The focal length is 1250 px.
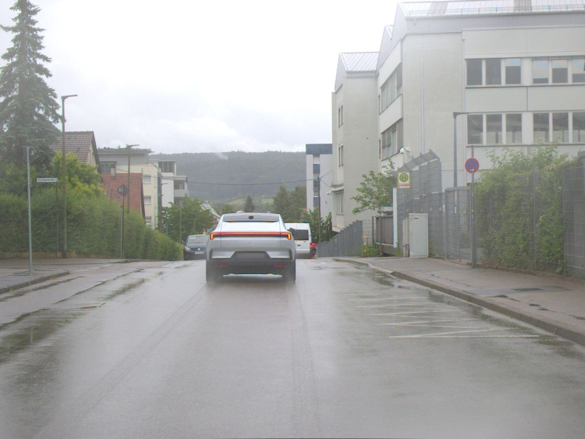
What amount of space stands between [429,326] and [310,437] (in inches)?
322

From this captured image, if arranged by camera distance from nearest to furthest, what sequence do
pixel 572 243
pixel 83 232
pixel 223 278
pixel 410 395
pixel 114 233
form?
1. pixel 410 395
2. pixel 572 243
3. pixel 223 278
4. pixel 83 232
5. pixel 114 233

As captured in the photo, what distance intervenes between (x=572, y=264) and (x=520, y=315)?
6.80m

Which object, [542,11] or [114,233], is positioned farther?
[542,11]

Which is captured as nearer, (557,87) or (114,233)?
(114,233)

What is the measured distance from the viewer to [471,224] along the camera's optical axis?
36196mm

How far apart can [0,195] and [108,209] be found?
8.81 m

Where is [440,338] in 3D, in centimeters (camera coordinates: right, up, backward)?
(173, -139, -1464)

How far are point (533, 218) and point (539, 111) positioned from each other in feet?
149

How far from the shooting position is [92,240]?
4989 cm

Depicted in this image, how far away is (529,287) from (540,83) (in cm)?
5073

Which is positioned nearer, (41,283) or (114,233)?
(41,283)

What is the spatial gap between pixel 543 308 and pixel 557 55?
55.3m

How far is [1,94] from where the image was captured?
165ft

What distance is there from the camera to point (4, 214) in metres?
45.8

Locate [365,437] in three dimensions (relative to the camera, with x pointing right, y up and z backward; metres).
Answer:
(0.48, -1.44, -8.30)

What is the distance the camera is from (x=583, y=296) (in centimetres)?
2015

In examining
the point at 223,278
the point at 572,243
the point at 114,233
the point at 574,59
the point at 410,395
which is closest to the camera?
the point at 410,395

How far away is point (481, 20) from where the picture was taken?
72.2 m

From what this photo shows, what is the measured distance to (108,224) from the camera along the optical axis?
5403 centimetres

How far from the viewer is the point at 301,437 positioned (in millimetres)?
8300

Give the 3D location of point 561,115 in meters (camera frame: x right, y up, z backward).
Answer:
(15.39, 5.91, -71.47)

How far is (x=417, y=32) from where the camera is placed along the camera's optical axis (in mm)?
72948
